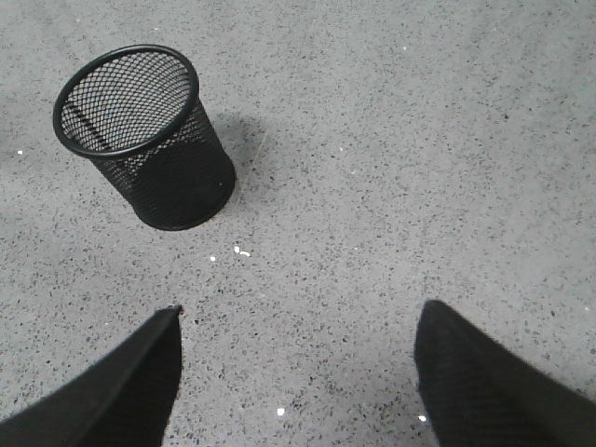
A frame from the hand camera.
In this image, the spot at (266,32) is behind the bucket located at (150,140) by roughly 18.1 centimetres.
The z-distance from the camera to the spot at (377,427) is 25.3 centimetres.
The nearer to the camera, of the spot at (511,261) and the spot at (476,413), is the spot at (476,413).
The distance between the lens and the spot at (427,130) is 34.9 centimetres.
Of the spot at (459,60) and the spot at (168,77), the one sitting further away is the spot at (459,60).
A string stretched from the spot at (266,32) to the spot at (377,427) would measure 35.0 centimetres.
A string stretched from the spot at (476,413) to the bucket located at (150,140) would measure 22.0 centimetres.
